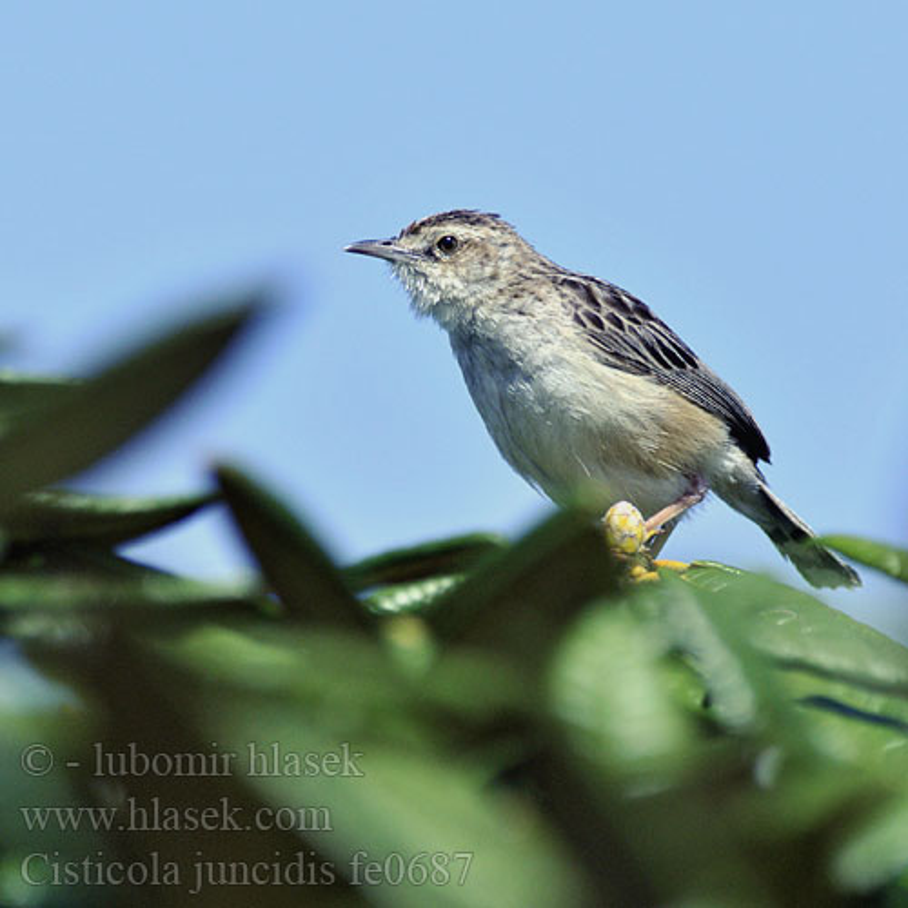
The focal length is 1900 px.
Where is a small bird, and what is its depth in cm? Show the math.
Location: (591, 382)
Endpoints: (394, 236), (856, 585)
Apparent size = √((856 − 394)² + (585 − 236)²) = 579 px
Real size ≈ 9.6 cm
Distance from the camera = focal length × real size / apparent size = 1900 × 9.6 / 579 = 31.5 cm
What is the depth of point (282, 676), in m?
0.126
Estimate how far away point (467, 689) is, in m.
0.127
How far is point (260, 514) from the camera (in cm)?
12.7
